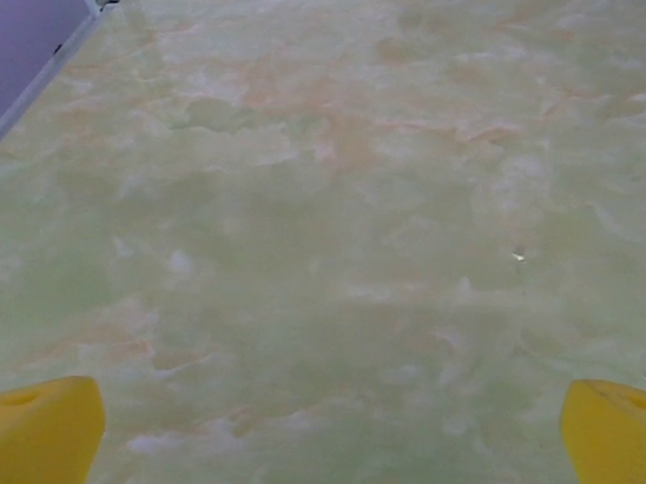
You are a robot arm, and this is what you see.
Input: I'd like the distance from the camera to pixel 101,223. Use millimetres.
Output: 212 millimetres
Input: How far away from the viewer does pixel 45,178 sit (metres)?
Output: 0.233 metres
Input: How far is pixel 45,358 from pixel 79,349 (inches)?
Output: 0.5 inches
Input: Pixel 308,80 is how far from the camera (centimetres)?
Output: 26.5 centimetres
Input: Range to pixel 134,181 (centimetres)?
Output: 22.7 centimetres
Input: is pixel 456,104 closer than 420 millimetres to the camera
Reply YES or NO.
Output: YES
